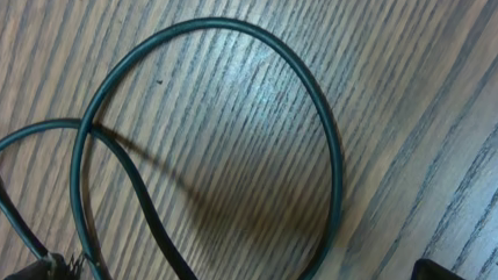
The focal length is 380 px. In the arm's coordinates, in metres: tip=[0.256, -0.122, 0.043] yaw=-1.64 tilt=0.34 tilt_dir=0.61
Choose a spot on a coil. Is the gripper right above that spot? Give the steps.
Coil: at (325, 152)
Where the gripper would land: (276, 207)
Offset right in the picture ≈ 0.018 m
Offset up in the picture ≈ 0.023 m
Picture right, in the arm's axes = (cos(yaw), sin(yaw)) = (cos(-1.64), sin(-1.64)) = (-0.069, -0.998)
Picture up, in the arm's axes = (-sin(yaw), cos(yaw)) = (0.998, -0.069)
Move = offset right · picture right + offset up · picture up = 0.018 · (-0.069, -0.998) + 0.023 · (0.998, -0.069) = (0.022, -0.020) m
Goal = tip + move = (0.256, -0.122) + (0.022, -0.020) = (0.278, -0.142) m
Length of the move = √(0.022² + (-0.020)²) = 0.030 m
Lined up (within 0.02 m)? 0.030 ≥ 0.02, so no
